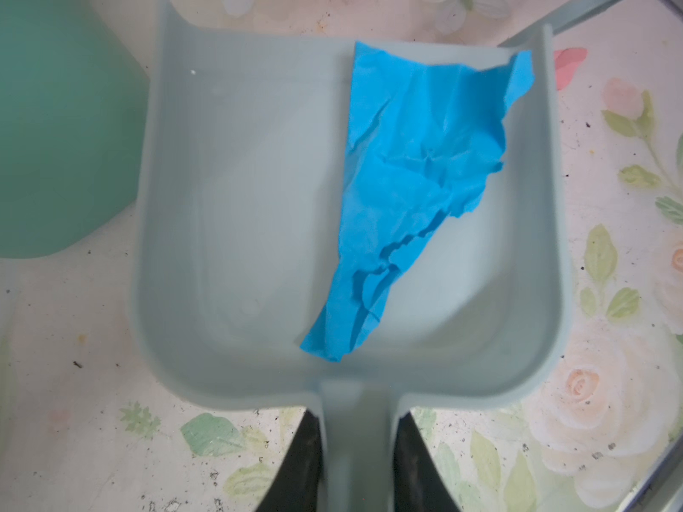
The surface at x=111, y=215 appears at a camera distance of 27 cm.
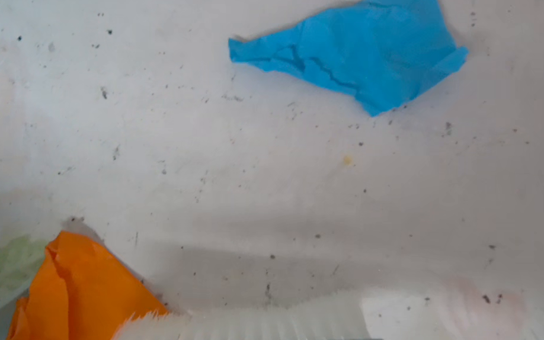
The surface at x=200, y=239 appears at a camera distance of 19 cm.
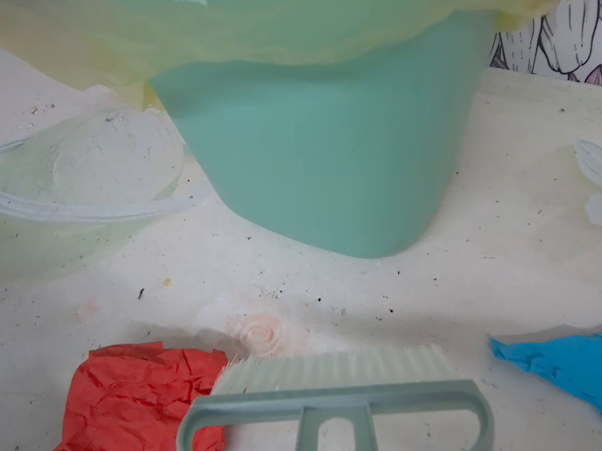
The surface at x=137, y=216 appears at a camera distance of 34 cm.
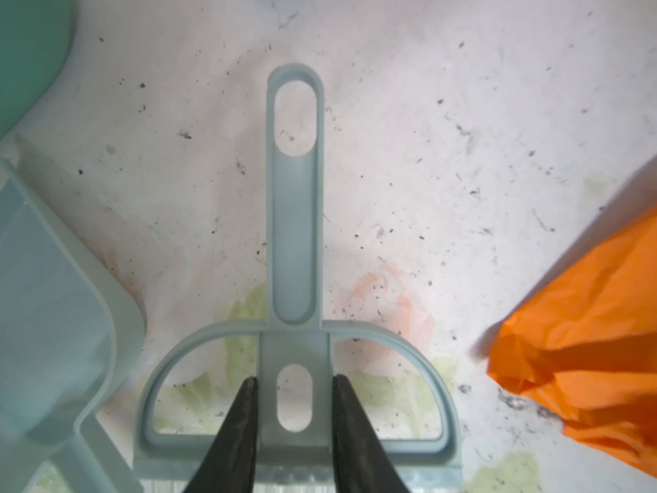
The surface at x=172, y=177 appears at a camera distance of 13 cm.
